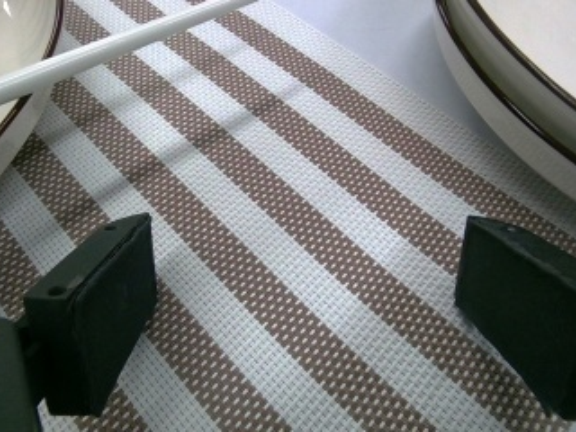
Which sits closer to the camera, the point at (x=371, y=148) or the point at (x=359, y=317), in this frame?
point at (x=359, y=317)
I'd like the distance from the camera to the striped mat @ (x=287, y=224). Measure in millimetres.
111
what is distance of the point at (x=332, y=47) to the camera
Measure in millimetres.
148
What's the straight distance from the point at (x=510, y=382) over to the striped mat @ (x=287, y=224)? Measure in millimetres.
67
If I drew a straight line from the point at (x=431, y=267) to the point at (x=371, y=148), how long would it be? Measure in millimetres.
42
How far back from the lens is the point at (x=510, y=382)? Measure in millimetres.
93
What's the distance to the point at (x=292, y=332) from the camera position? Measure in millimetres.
96
